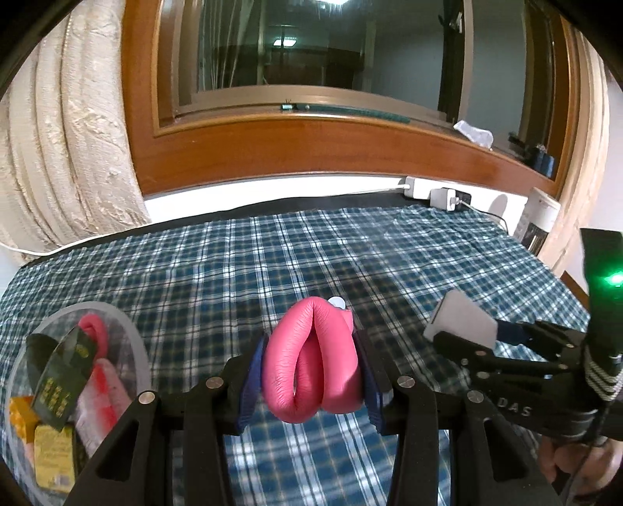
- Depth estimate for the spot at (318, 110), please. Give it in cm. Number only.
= 36.9
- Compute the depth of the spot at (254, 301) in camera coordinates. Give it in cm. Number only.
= 23.8
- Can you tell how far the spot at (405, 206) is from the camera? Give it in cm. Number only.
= 45.0
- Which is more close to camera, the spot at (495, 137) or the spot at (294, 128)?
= spot at (294, 128)
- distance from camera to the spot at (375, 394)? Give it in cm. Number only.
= 7.0
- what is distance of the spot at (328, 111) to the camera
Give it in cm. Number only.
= 36.7
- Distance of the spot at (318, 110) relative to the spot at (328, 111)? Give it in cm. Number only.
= 1.9
